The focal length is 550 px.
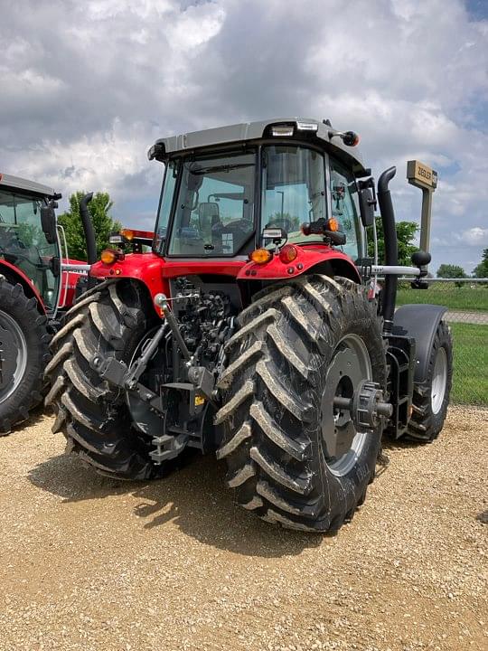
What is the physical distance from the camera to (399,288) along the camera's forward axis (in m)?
15.2

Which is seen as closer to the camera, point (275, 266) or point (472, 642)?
point (472, 642)

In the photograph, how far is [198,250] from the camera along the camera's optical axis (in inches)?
152

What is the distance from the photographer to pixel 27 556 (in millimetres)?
3080

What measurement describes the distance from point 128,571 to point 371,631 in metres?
1.25

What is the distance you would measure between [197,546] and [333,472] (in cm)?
95

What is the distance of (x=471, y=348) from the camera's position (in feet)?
32.4

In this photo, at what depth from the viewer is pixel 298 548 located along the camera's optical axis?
10.4 feet

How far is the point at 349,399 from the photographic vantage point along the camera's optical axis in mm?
3562

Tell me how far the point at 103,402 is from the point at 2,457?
186cm

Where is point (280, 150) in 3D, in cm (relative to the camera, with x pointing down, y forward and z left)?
(-114, 362, -24)

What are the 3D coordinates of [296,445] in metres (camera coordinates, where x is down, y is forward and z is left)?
(0.62, 2.86, -0.27)

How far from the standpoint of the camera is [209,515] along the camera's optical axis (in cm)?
354

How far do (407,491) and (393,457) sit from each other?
792mm

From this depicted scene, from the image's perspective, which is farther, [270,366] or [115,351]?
[115,351]

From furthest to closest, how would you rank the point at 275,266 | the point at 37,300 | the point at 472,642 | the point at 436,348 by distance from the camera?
the point at 37,300 → the point at 436,348 → the point at 275,266 → the point at 472,642

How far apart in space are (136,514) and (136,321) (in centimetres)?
125

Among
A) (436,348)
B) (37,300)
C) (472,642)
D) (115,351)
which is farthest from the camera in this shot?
(37,300)

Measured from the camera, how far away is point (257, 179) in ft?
11.8

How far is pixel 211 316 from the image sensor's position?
3.71 metres

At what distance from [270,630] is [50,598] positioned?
42.5 inches

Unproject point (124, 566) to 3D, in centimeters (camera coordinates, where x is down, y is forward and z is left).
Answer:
(128, 295, 64)

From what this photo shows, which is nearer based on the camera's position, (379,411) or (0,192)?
(379,411)
